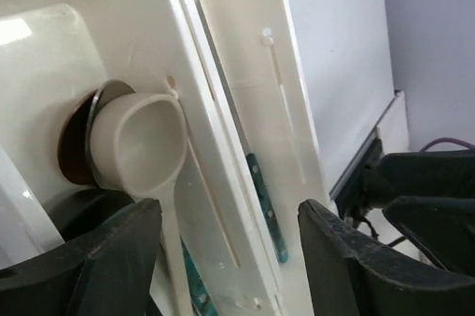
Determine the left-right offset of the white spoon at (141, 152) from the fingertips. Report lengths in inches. Left 1.6 inches
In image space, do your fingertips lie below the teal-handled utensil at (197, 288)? No
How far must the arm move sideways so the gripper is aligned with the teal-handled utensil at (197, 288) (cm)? Left 2.5 centimeters
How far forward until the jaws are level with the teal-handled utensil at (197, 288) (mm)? Roughly 6 millimeters
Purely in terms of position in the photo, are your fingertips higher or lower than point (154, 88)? Lower
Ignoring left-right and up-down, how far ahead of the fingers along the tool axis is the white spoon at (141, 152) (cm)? Roughly 2.8 centimeters
